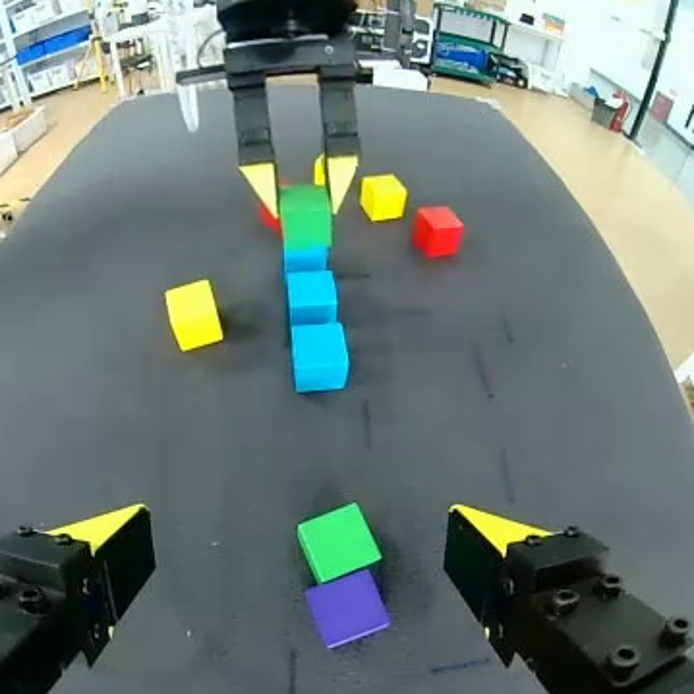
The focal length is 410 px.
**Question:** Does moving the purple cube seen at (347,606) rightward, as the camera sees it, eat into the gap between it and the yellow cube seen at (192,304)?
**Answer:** No

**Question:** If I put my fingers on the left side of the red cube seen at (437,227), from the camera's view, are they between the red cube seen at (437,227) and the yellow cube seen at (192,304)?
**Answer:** Yes

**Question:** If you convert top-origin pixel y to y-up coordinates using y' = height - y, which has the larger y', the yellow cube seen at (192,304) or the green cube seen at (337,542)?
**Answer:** The yellow cube

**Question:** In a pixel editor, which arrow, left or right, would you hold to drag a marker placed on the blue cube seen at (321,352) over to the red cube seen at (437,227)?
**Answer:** Right

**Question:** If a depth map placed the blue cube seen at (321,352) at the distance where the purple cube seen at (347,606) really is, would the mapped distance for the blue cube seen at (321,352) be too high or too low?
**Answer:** Too low

